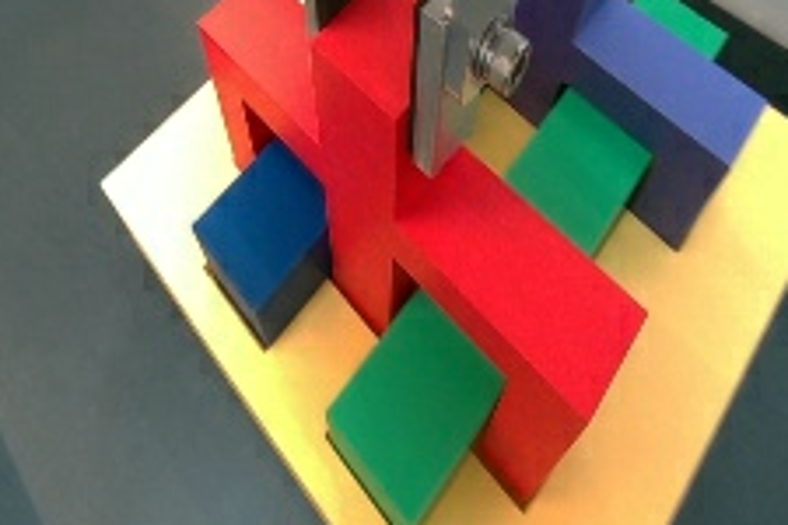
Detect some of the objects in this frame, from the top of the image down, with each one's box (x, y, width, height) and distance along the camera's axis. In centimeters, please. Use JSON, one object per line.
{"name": "green block", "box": [504, 91, 147, 165], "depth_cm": 20.3}
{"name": "blue block", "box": [193, 140, 136, 206], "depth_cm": 19.6}

